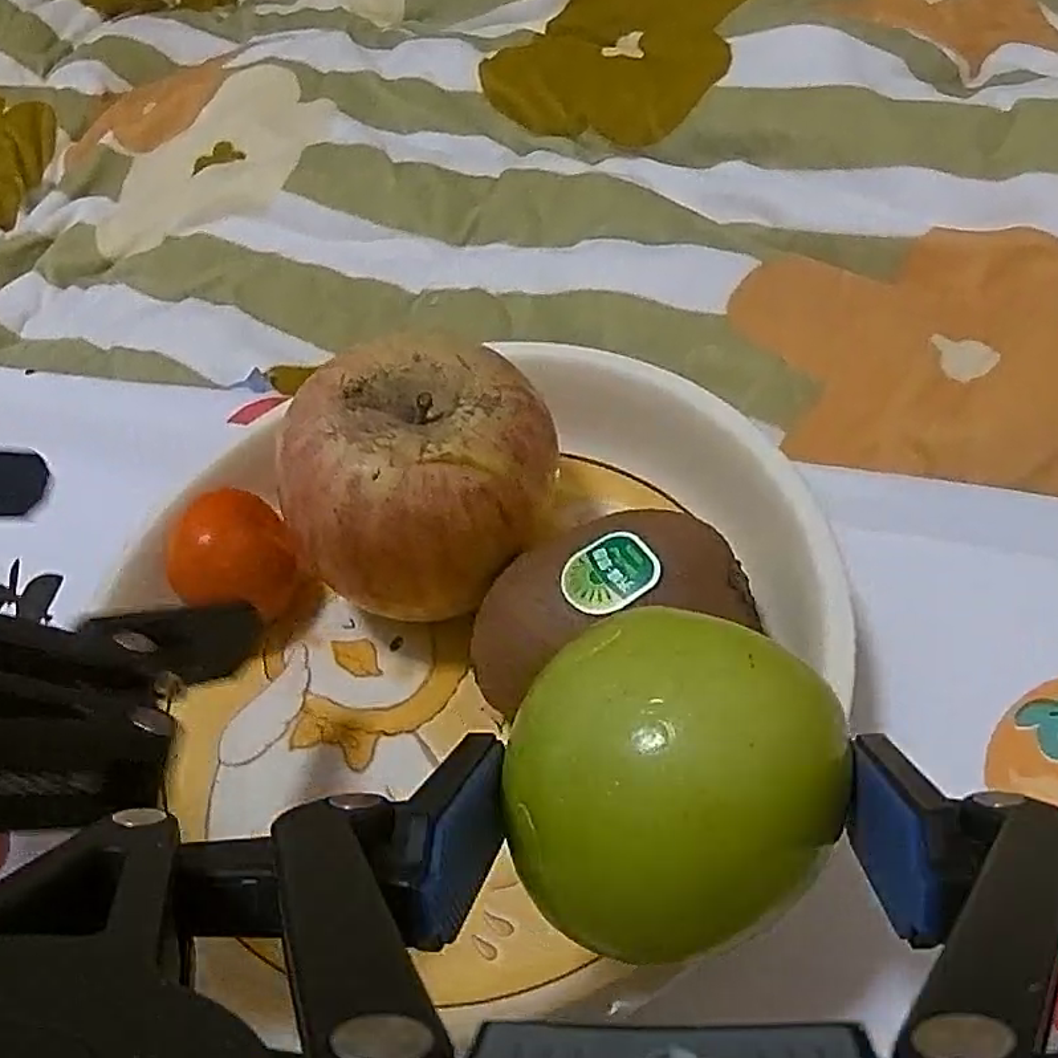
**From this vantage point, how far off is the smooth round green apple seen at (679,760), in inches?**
4.6 inches

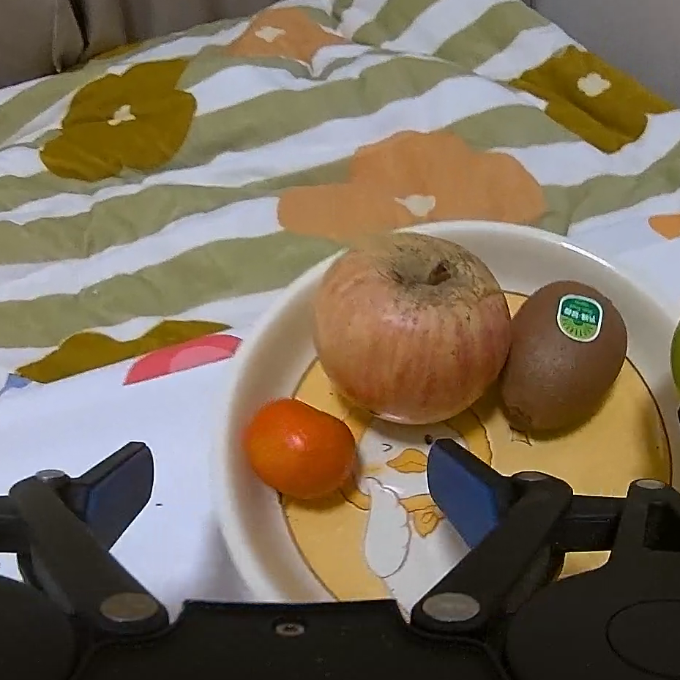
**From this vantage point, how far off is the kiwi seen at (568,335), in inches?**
7.1 inches

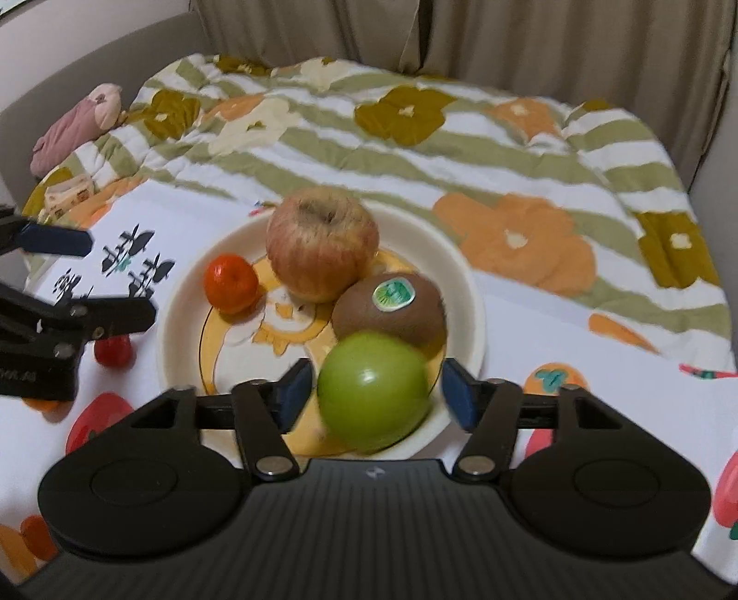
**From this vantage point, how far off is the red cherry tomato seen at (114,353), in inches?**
7.6 inches

